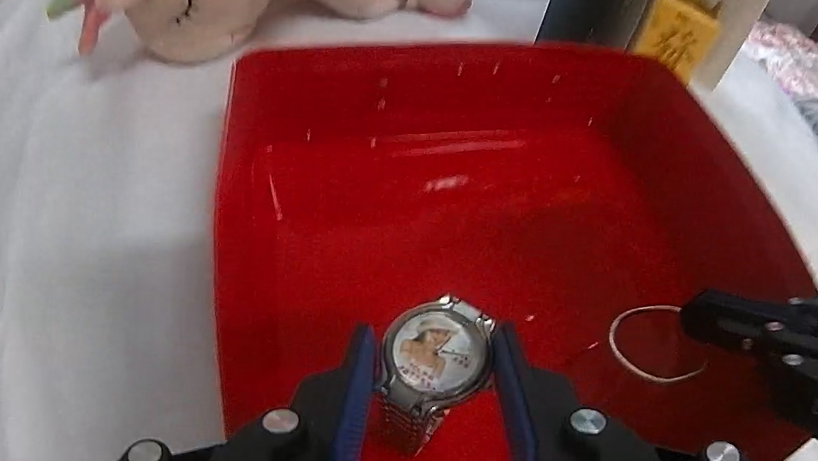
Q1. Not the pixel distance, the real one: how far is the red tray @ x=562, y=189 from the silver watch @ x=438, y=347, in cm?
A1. 17.2

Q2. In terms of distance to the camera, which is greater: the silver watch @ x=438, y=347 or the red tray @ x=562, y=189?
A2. red tray

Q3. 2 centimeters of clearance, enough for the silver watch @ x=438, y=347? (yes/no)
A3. no

